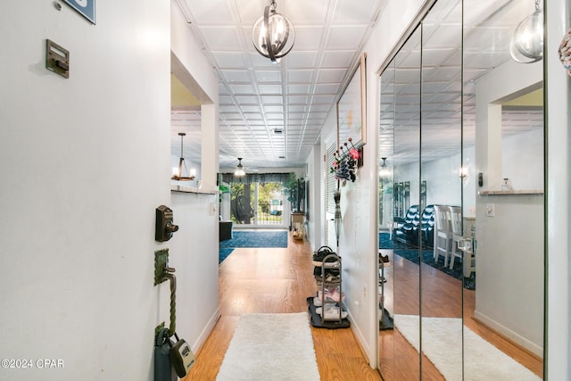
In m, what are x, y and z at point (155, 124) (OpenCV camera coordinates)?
(-0.53, -0.27, 1.05)

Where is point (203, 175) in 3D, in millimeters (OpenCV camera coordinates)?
(-828, -154, 2611)

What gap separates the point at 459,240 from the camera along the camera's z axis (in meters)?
1.09

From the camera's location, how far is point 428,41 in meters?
1.32

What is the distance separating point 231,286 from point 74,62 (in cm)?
345

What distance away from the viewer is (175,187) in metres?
1.61

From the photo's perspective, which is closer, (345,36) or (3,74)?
(3,74)

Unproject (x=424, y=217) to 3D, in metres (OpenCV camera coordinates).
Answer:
(0.75, 0.15, 1.40)

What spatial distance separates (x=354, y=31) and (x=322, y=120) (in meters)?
2.27

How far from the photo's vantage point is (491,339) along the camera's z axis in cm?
89

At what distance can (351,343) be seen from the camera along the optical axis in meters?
2.21

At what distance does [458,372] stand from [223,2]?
90.3 inches

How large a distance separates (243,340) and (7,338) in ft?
6.59

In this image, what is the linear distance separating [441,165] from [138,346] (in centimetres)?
147

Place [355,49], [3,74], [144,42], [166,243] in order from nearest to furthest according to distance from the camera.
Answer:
[3,74] < [144,42] < [166,243] < [355,49]

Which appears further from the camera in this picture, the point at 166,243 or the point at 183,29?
the point at 183,29

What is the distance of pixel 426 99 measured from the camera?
53.7 inches

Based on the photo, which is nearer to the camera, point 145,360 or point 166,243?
point 145,360

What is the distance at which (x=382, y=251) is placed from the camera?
1871mm

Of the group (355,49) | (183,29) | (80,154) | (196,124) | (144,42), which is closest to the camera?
(80,154)

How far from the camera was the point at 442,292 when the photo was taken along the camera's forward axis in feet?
4.00

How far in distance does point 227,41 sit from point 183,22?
1.15ft

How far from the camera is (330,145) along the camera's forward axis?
3818mm
